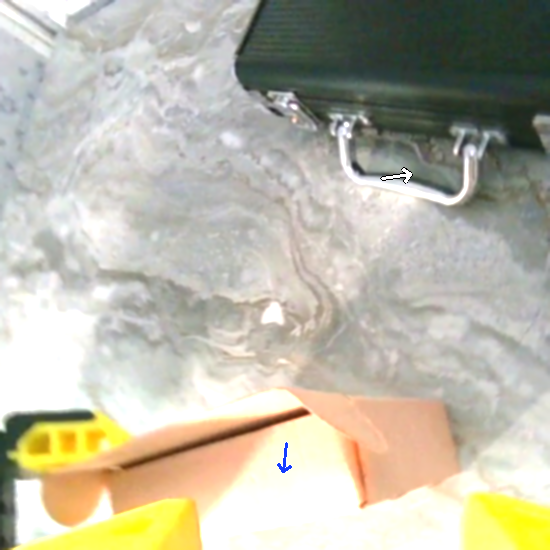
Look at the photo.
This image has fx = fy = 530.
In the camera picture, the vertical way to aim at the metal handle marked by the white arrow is up.
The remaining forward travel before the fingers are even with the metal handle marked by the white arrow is 28.0 centimeters.
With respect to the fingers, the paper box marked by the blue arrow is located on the left.
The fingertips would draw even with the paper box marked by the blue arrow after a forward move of 9.4 centimeters.
